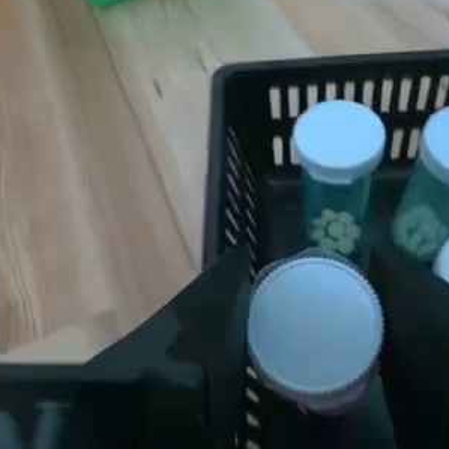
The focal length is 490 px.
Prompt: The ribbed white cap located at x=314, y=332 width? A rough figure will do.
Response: 1 inch

